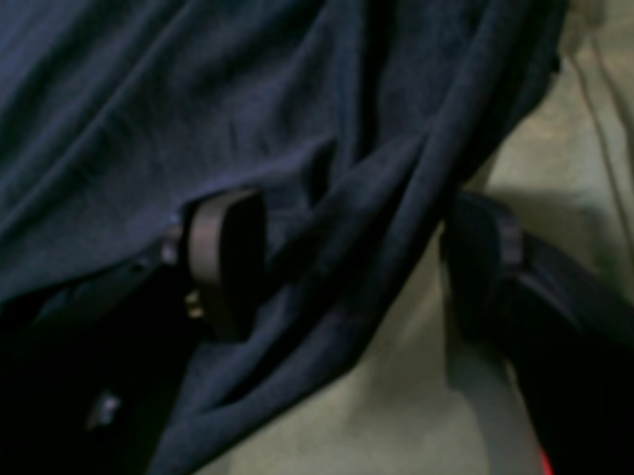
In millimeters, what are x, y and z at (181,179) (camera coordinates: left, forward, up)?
(49, 139, 21)

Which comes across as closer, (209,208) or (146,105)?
(209,208)

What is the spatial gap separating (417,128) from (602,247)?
0.06 m

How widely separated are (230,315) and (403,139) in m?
0.07

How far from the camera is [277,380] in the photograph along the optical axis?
4.56 inches

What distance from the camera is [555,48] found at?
0.11m

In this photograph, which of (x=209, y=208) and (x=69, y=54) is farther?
(x=69, y=54)

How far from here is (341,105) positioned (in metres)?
0.12

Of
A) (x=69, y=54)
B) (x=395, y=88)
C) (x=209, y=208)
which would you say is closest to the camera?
(x=209, y=208)

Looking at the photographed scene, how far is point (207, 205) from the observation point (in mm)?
86

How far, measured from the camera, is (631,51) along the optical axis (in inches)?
4.21

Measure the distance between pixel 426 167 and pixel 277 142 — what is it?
54 mm

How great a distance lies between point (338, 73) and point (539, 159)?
0.07m

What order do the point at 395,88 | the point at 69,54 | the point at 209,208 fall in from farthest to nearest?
the point at 69,54
the point at 395,88
the point at 209,208

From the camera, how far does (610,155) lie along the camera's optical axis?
4.00 inches

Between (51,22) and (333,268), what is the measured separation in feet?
0.61

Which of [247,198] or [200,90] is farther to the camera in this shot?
[200,90]

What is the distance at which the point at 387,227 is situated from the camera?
10.9 centimetres

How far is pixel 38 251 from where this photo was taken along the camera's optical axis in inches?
5.95

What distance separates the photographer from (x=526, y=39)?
0.11m

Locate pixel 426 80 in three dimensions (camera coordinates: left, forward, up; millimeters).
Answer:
(-36, 114, 51)

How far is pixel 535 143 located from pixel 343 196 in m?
0.06

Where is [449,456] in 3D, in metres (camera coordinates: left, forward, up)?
(-0.038, 0.099, -0.062)
